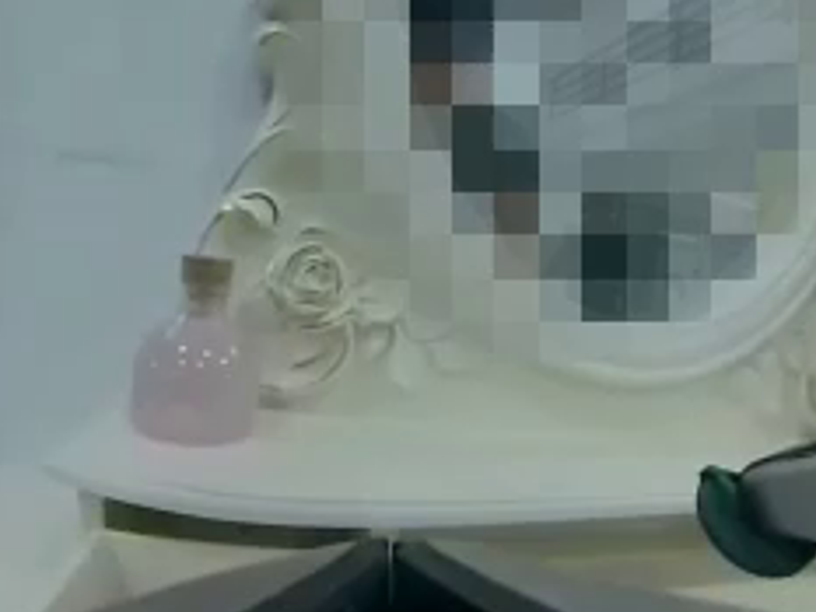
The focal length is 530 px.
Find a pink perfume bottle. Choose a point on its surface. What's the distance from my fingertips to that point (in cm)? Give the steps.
Where the fingertips would meet: at (414, 530), depth ~ 11.0 cm
Pink perfume bottle: at (194, 365), depth ~ 28.4 cm
Forward = object depth - fingertip depth = 28.4 - 11.0 = 17.4 cm
Right of the fingertips ~ -11.1 cm
Down from the fingertips ~ -1.0 cm
Straight-line distance = sqrt(forward**2 + right**2 + down**2) = sqrt(17.4**2 + (-11.1)**2 + (-1.0)**2) = 20.7 cm
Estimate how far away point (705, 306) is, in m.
0.407
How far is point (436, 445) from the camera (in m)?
0.341
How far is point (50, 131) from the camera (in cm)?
36.4
